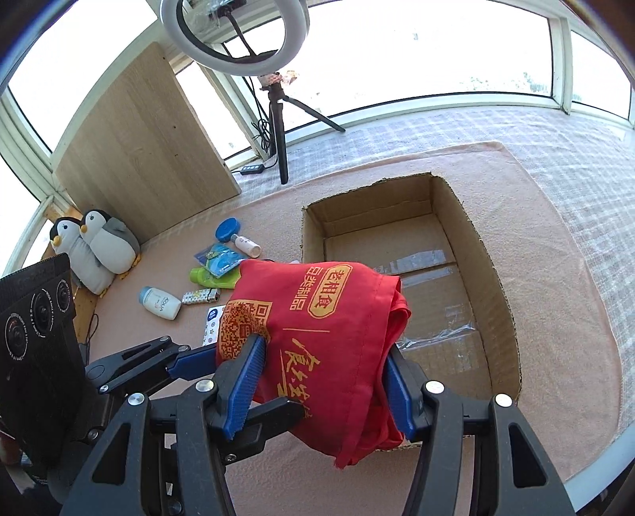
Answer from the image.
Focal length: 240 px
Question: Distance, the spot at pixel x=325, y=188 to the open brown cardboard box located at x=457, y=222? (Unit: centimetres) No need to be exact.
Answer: 24

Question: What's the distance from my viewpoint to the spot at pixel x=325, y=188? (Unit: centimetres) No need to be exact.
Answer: 40

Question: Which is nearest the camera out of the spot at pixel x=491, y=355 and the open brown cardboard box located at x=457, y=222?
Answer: spot at pixel x=491, y=355

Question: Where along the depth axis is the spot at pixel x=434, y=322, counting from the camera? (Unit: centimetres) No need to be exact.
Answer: 23

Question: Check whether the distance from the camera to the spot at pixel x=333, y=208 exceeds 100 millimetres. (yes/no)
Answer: yes

